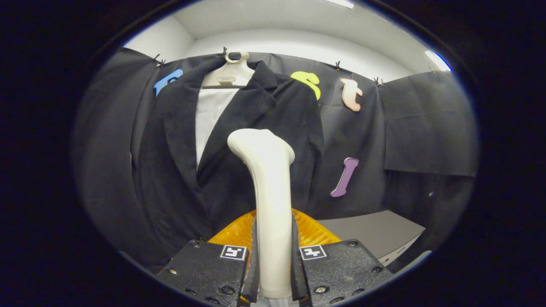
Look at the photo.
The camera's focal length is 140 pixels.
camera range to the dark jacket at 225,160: 21.3 centimeters
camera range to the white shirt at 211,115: 22.2 centimeters
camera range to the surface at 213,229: 19.2 centimeters
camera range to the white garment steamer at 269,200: 11.0 centimeters
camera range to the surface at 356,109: 73.5 centimeters
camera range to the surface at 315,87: 72.1 centimeters
